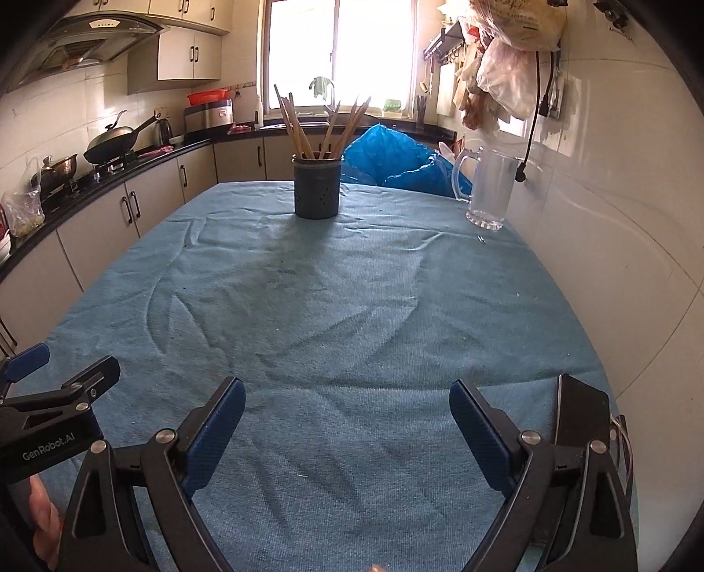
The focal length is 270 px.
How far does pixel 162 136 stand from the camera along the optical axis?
3.983 feet

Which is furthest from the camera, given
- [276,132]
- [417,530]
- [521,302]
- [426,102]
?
[426,102]

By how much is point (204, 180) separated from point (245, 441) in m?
1.644

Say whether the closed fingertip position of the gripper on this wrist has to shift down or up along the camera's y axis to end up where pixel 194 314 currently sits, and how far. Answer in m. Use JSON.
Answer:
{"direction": "up", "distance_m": 0.027}

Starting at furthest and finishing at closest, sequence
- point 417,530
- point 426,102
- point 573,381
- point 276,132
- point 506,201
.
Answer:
point 426,102 → point 276,132 → point 506,201 → point 573,381 → point 417,530

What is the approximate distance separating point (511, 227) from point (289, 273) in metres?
0.455

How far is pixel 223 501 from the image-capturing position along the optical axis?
121 mm

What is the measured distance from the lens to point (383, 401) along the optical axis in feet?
0.619

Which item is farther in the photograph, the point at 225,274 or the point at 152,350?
the point at 225,274

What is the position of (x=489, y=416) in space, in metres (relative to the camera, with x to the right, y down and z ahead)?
(0.050, 0.039, 0.080)

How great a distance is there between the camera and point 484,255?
36.5cm

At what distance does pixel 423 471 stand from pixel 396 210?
42.8 centimetres

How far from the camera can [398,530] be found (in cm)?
11.6

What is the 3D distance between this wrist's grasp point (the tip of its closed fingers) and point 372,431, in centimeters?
6.6

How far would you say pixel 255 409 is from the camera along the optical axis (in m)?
0.177

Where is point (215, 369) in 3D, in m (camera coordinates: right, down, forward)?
(-0.109, 0.053, 0.200)

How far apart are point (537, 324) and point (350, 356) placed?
0.736 feet

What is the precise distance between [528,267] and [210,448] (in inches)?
17.61

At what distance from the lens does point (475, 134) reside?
0.883 m

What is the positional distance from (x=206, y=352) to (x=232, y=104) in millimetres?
2200

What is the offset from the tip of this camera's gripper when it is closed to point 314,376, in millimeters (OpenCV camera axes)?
(-27, 19, 74)

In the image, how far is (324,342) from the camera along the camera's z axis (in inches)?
9.04

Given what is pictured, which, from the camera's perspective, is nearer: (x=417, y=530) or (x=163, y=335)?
(x=417, y=530)

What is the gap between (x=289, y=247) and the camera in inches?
13.70

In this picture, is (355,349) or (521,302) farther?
(521,302)

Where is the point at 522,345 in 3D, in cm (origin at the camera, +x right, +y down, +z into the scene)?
(18.0, 4.2, 23.4)

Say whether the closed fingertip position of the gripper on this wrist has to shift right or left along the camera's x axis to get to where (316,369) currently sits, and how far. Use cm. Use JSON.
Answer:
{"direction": "left", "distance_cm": 2.6}
